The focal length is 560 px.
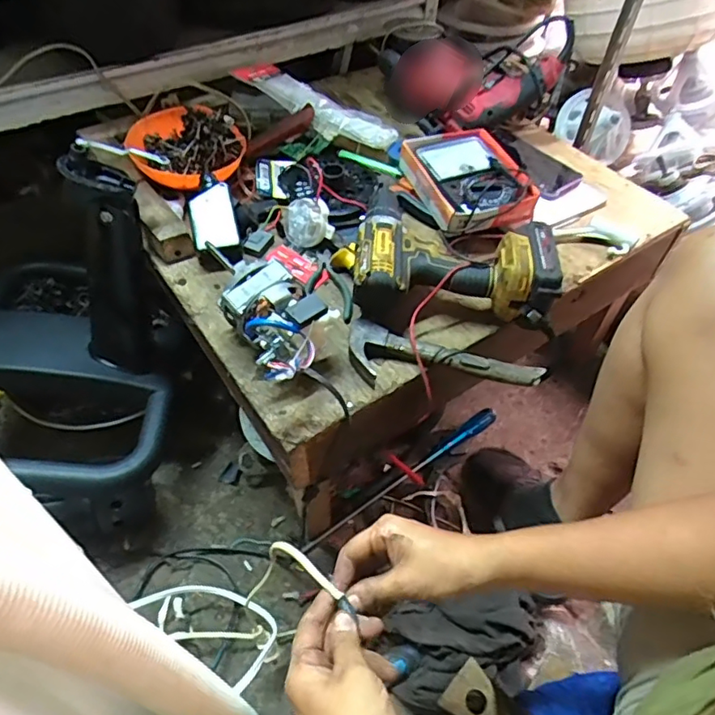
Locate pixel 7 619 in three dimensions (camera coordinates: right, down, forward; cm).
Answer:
(-12.0, 9.0, 19.1)

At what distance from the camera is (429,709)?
66.6 cm

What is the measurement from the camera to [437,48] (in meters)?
0.81

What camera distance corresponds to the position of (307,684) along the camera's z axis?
0.36 metres

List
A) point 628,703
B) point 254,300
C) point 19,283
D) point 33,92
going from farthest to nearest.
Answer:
point 19,283, point 33,92, point 254,300, point 628,703

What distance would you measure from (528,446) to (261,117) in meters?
0.66

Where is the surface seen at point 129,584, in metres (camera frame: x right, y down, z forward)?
(-0.300, 0.299, 0.734)

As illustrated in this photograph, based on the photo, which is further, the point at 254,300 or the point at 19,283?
the point at 19,283

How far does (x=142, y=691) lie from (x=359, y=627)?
0.576 ft

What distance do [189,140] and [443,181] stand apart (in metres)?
0.34

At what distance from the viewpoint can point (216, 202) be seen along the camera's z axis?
671mm

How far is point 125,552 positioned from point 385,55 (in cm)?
88.2

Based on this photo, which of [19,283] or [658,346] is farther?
[19,283]

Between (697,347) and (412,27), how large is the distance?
74.5cm

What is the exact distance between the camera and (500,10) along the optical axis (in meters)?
1.04

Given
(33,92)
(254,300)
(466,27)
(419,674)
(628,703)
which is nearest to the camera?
(628,703)

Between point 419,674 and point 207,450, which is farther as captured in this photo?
point 207,450

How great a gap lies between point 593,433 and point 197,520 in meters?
0.56

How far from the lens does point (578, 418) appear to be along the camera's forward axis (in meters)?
0.96

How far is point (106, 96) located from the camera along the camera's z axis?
798mm

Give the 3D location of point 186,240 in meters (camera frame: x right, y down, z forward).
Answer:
(-0.208, -0.142, 0.678)

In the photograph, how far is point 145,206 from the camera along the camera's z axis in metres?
0.69

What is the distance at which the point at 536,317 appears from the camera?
592mm
